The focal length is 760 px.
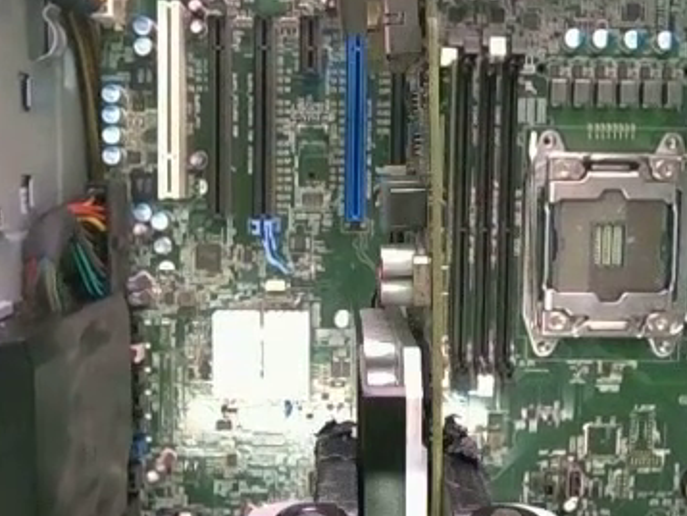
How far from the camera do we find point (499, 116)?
0.34 metres

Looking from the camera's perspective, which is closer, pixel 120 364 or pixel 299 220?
pixel 120 364

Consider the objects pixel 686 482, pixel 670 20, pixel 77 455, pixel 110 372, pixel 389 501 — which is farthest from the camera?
pixel 686 482

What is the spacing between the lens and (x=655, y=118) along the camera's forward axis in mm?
337

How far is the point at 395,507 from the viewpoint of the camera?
0.14 meters

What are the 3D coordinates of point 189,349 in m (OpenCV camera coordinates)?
(-0.071, 0.042, 0.354)

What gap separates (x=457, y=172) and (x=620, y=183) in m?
0.07

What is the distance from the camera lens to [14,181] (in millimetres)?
279

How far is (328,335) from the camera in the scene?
1.153ft

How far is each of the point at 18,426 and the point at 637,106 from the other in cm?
28.1

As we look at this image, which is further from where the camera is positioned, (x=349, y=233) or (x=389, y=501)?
(x=349, y=233)

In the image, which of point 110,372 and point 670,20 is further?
point 670,20

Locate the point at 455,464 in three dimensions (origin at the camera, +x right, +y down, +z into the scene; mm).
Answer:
(21, 38, 140)

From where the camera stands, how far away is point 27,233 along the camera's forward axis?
286 millimetres

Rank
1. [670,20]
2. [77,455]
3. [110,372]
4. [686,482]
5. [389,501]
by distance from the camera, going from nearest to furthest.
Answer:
[389,501] → [77,455] → [110,372] → [670,20] → [686,482]

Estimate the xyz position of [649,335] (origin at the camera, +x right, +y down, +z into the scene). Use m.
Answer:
(0.141, 0.036, 0.346)

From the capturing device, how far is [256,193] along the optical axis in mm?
343

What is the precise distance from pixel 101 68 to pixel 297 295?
135mm

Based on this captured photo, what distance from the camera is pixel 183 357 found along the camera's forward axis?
35.4 centimetres

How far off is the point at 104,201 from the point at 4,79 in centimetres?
7.1

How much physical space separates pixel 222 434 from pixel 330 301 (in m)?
0.08

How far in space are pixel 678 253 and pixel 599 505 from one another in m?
0.12

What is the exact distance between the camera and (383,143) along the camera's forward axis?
340 mm
